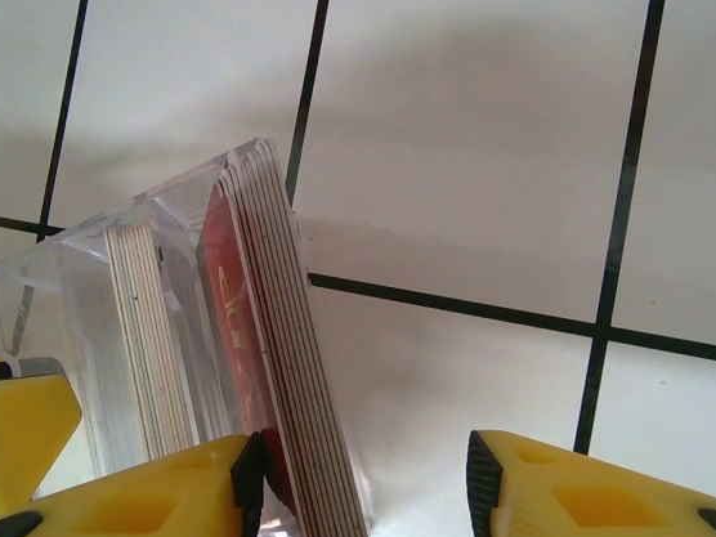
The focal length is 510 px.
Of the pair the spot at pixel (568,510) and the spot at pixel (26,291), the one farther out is the spot at pixel (26,291).
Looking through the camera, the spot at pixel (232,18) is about 7 inches away.
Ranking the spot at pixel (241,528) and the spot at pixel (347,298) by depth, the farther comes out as the spot at pixel (347,298).
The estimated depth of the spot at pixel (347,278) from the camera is 6 inches.
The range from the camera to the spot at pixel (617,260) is 6 inches.
